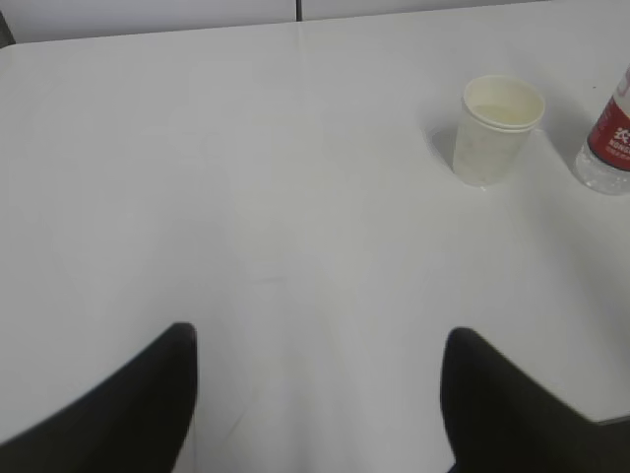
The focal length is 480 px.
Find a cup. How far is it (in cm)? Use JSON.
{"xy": [502, 110], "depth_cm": 41.5}
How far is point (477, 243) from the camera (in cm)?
41.2
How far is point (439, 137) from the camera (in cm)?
50.7
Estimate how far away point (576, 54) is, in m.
0.63
